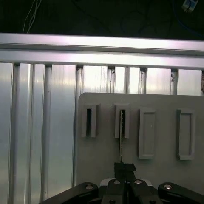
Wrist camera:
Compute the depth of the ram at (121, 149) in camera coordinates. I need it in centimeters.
Estimated at 19.8 centimetres.

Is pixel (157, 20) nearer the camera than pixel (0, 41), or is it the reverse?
That would be pixel (0, 41).

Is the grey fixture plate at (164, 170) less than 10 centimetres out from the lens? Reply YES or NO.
NO

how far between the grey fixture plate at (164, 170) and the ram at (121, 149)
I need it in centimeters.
Around 5.9 centimetres, point to point.

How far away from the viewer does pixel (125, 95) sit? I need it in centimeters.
Roughly 20.3 centimetres.

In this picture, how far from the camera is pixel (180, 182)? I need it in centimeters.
Somewhere near 19.7 centimetres.

